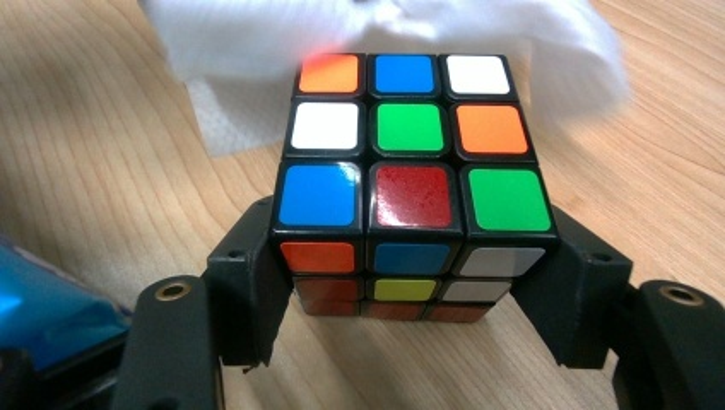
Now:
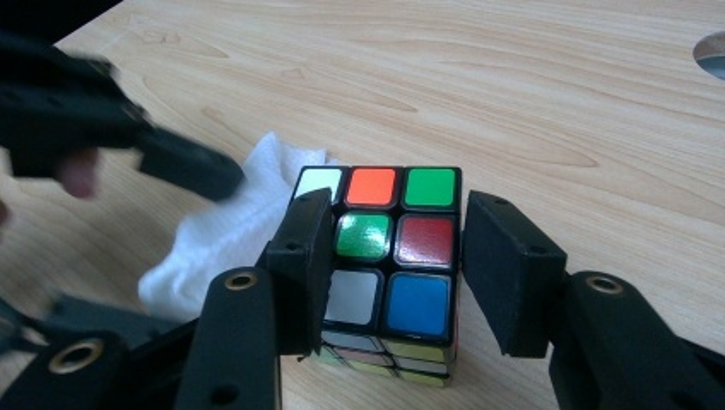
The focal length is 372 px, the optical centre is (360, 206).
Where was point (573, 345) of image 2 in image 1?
on the gripper
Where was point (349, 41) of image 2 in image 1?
out of view
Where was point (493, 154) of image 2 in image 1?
[611, 124]
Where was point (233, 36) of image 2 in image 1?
out of view
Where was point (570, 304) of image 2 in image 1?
on the gripper
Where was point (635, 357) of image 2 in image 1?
on the gripper
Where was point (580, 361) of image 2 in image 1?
on the gripper
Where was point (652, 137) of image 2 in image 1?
out of view
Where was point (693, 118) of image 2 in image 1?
out of view
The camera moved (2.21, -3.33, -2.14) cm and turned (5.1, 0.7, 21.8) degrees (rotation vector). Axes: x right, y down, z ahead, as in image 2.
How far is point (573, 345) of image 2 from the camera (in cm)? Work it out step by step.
Match in image 1: it moves with the camera, so can't triangulate
Depth by eye: about 6.7 cm
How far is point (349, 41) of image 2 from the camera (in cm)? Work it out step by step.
Match in image 1: out of view, so can't triangulate
Depth by eye: about 27.5 cm
